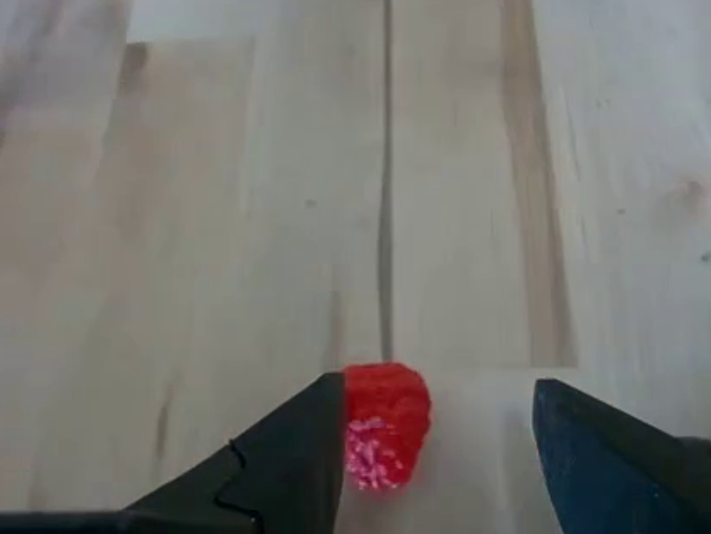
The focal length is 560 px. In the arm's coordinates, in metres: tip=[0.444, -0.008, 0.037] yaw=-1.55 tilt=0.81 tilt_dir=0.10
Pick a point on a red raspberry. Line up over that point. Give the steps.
Red raspberry: pixel (385, 425)
Going straight down, the gripper lands at: (443, 424)
Offset right in the picture ≈ -0.011 m
Offset up in the picture ≈ -0.004 m
Picture right, in the arm's axes = (cos(yaw), sin(yaw)) = (cos(-1.55), sin(-1.55)) = (0.021, -1.000)
Picture up, in the arm's axes = (-sin(yaw), cos(yaw)) = (1.000, 0.021)
Move = offset right * picture right + offset up * picture up = -0.011 * (0.021, -1.000) + (-0.004) * (1.000, 0.021) = (-0.004, 0.011) m
Goal = tip + move = (0.444, -0.008) + (-0.004, 0.011) = (0.440, 0.003) m
Distance to move = sqrt((-0.004)^2 + 0.011^2) = 0.012 m
Lined up to begin with (within 0.02 m)? 0.012 < 0.02, so yes
